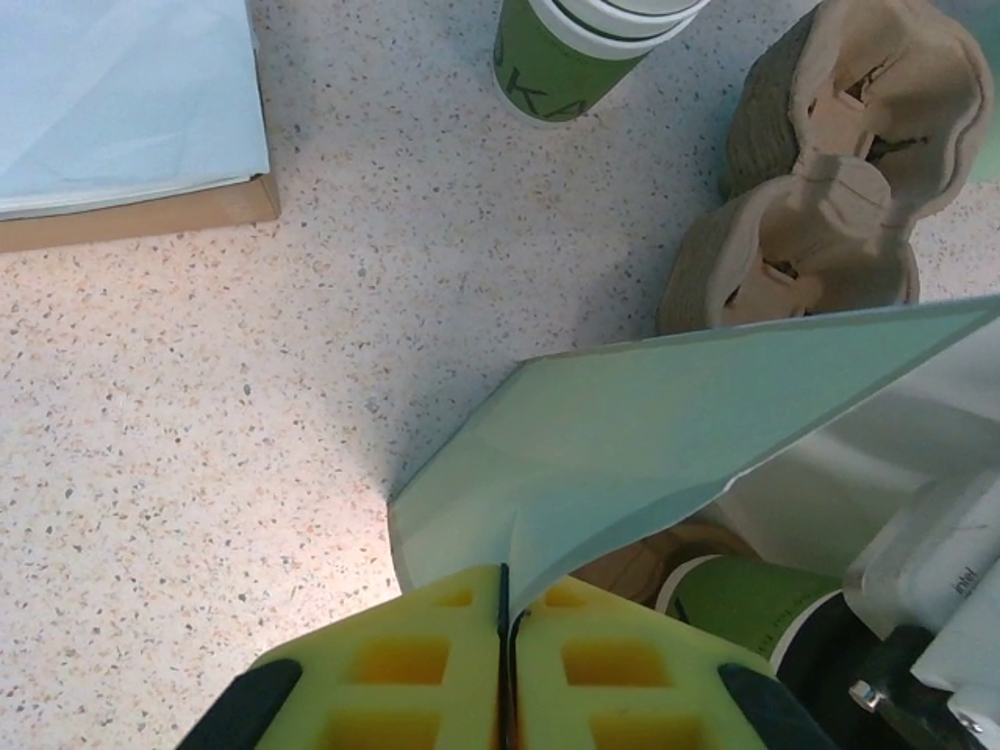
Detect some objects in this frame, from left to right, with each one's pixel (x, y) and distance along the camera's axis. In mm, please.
- light blue paper stack: [107, 102]; 250 mm
- brown cardboard box: [255, 200]; 285 mm
- green paper cup: [550, 66]; 281 mm
- green paper cup: [760, 607]; 216 mm
- brown cardboard cup carrier: [866, 119]; 334 mm

